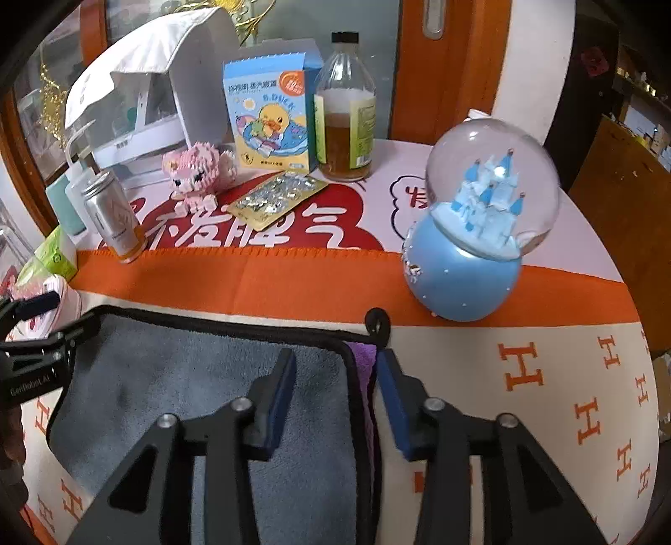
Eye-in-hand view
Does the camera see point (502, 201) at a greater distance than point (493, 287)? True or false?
False

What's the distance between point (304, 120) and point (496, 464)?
Approx. 34.6 cm

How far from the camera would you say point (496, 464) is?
Approx. 4.7 cm

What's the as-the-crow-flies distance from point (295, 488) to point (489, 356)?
Approx. 17.8 cm

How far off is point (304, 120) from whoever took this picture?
Approx. 26.6 cm

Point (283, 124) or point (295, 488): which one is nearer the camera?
Point (295, 488)

